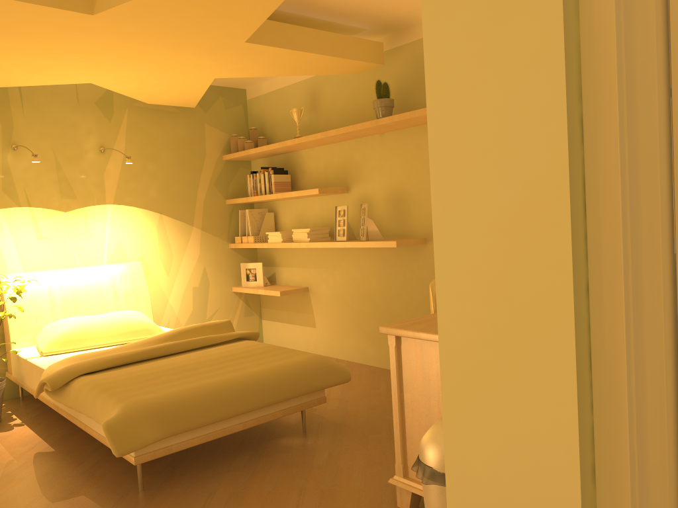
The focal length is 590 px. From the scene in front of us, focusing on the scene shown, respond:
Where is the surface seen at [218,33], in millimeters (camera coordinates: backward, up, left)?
(-3087, 1161, 635)

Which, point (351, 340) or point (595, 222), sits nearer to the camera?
point (595, 222)

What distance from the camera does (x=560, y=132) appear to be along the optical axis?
1129 millimetres

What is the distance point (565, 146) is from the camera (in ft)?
3.69

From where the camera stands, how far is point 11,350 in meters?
4.00

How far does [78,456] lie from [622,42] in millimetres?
3057

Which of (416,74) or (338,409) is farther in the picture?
(416,74)

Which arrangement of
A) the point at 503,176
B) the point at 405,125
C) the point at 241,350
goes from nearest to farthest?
the point at 503,176
the point at 241,350
the point at 405,125

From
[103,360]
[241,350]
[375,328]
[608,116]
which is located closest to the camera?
[608,116]

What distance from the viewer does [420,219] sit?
4.03 meters

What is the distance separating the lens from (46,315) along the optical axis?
4179 millimetres

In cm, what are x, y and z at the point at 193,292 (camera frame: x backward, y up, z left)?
(-513, -34, 128)

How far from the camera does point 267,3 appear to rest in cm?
271

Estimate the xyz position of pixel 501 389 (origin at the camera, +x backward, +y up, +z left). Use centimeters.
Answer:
(-128, -30, -35)

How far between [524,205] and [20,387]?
4.05m

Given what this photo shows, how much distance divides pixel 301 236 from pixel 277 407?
1.92m

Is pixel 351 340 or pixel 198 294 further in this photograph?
pixel 198 294

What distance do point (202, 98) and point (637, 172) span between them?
4575 mm

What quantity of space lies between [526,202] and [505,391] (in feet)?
1.35

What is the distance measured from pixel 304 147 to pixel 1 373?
9.15ft

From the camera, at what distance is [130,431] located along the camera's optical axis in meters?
2.37

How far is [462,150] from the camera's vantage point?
51.3 inches

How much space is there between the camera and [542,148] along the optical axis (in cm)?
116
